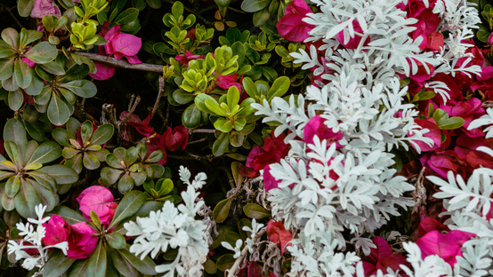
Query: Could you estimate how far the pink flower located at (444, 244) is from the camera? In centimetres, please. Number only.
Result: 68.4
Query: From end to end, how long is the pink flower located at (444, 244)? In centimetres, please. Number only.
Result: 5.0
